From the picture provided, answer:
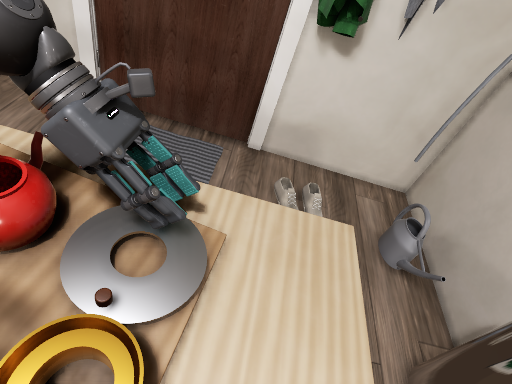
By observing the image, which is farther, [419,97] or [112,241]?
[419,97]

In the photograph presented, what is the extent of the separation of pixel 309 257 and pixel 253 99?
1376 mm

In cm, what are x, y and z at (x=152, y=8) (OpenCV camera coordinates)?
(-48.3, -85.7, 144.2)

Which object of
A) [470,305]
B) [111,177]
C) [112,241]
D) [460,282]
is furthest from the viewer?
[460,282]

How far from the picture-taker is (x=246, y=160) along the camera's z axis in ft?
5.857

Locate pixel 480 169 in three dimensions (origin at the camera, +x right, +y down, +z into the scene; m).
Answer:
(1.039, -0.104, 1.430)

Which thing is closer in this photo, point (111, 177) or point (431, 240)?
point (111, 177)

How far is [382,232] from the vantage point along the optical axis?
1.671m

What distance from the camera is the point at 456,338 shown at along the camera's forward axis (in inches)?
51.18

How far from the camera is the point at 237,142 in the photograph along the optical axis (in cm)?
188.1

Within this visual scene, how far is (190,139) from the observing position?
1.764 meters

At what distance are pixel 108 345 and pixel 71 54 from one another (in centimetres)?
27.2

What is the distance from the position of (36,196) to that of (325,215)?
1.451 m

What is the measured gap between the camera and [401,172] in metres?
1.876

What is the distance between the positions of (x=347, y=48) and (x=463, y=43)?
0.495 metres

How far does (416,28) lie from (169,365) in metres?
1.573

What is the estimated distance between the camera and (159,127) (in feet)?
5.847

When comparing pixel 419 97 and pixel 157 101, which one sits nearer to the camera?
pixel 419 97

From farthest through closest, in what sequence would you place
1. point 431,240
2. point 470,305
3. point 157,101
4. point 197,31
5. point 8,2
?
point 157,101, point 431,240, point 197,31, point 470,305, point 8,2

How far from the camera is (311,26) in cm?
139.4

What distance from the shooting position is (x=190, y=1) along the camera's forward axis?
1.402 meters

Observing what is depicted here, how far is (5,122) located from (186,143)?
86.0 centimetres

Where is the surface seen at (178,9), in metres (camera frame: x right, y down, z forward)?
(-0.359, -0.845, 1.431)
